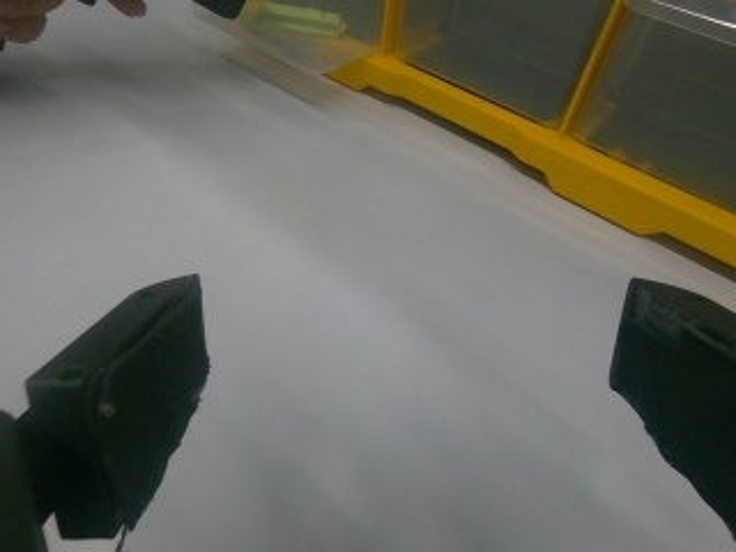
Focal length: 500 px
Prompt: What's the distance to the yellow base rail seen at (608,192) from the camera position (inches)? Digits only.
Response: 9.8

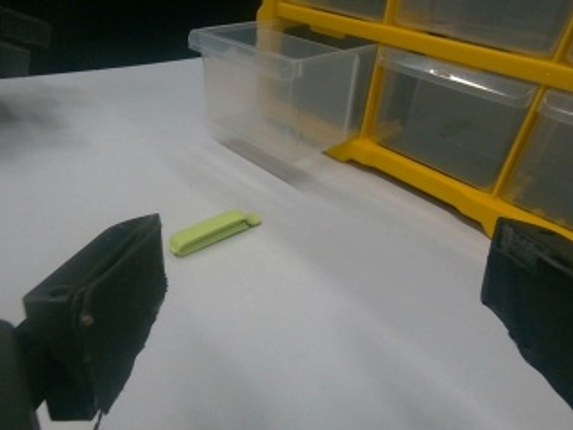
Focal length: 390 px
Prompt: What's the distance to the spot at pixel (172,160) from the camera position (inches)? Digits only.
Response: 13.6

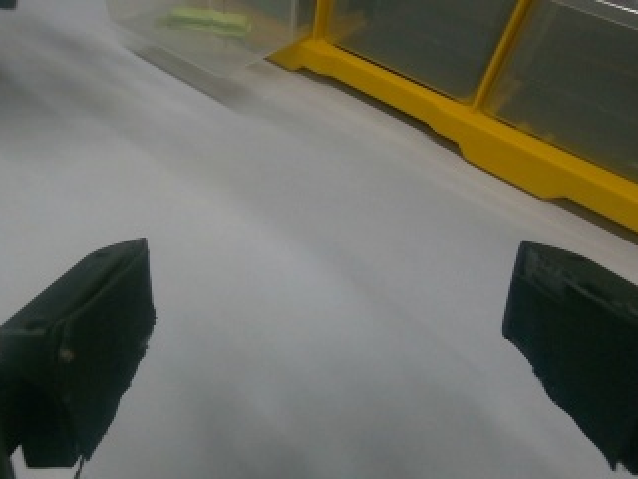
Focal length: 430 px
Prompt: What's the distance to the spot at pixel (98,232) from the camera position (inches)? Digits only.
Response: 7.7

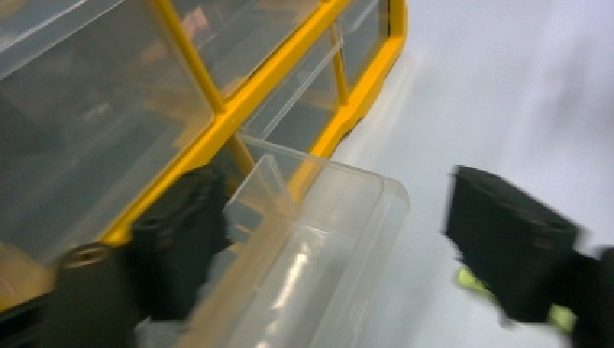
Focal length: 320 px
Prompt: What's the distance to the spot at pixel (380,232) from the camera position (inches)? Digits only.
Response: 5.1

